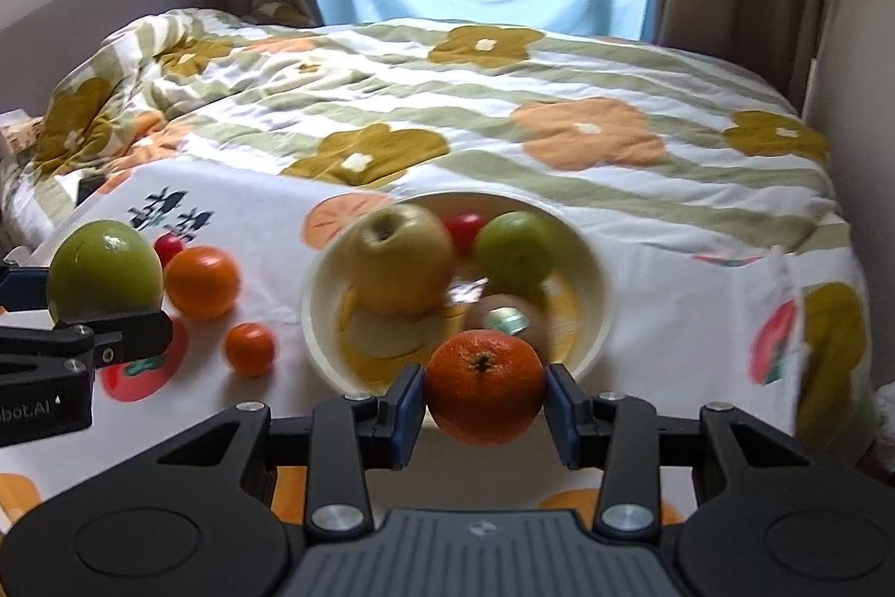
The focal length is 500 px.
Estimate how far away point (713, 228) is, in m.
0.648
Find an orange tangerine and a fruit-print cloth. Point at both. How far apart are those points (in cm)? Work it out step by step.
Orange tangerine: at (484, 387), depth ≈ 12.3 cm
Fruit-print cloth: at (243, 209), depth ≈ 42.8 cm
Gap in the image plane ≈ 23.8 cm
Depth gap = 42.8 − 12.3 = 30.5 cm
Total distance = √(gap in the image plane² + depth gap²) = √(23.8² + 30.5²) = 38.7 cm
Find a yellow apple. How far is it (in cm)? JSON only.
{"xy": [398, 265], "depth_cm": 29.1}
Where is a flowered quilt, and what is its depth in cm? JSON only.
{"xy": [541, 116], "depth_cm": 89.5}
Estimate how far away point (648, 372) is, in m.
0.292
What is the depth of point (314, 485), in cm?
6.5
